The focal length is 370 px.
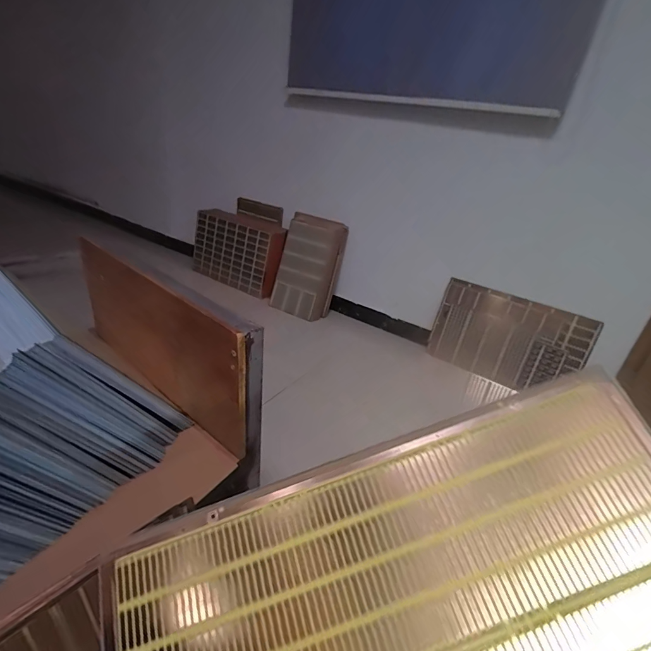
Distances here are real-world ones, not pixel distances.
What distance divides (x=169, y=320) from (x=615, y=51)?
163.4 centimetres

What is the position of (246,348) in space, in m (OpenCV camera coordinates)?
(-0.124, 0.036, 0.583)

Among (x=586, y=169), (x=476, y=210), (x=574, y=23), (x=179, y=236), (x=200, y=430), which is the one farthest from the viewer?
(x=179, y=236)

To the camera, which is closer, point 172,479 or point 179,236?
point 172,479

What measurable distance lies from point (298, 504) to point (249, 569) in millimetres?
51

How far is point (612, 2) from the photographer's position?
1.168m

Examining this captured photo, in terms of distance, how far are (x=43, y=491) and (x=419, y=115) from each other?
1.727m

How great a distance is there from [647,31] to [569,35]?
221 millimetres

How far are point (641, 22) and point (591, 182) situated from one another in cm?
47.8

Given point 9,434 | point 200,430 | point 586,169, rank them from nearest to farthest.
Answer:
point 9,434 < point 200,430 < point 586,169

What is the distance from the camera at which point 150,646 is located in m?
0.245

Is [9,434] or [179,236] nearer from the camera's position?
[9,434]

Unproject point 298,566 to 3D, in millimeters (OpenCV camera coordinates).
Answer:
(-19, 165, 254)

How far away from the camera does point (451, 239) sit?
5.786 ft

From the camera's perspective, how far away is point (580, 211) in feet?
4.865

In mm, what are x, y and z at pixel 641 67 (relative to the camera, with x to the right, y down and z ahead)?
(1052, -857, 1237)

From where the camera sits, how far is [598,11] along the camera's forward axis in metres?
1.189

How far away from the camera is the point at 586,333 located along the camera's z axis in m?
1.453

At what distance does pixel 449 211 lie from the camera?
1.727 metres

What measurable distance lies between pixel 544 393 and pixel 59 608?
2.012 ft

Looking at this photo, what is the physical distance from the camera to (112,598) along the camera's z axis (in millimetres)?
260

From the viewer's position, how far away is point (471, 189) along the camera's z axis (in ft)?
5.421

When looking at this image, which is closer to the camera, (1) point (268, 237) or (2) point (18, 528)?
(2) point (18, 528)
